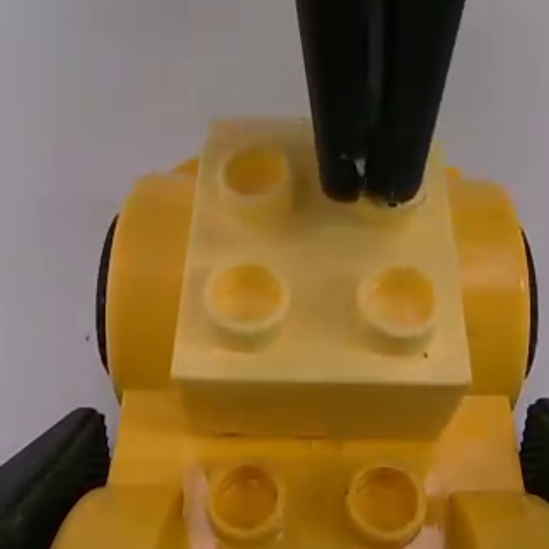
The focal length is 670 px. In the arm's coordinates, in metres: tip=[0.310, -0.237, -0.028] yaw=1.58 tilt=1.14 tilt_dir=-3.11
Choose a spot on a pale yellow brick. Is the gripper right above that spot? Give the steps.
Pale yellow brick: pixel (323, 321)
Going straight down, the gripper lands at: (314, 442)
Offset right in the picture ≈ 0.003 m
Offset up in the picture ≈ 0.002 m
Picture right, in the arm's axes = (cos(yaw), sin(yaw)) = (cos(1.58), sin(1.58)) = (-0.009, 1.000)
Picture up, in the arm's axes = (-sin(yaw), cos(yaw)) = (-1.000, -0.009)
Move = offset right · picture right + offset up · picture up = 0.003 · (-0.009, 1.000) + 0.002 · (-1.000, -0.009) = (-0.002, 0.003) m
Goal = tip + move = (0.310, -0.237) + (-0.002, 0.003) = (0.308, -0.234) m
Length of the move = √((-0.002)² + 0.003²) = 0.004 m
Lined up (within 0.02 m)? 0.004 < 0.02, so yes
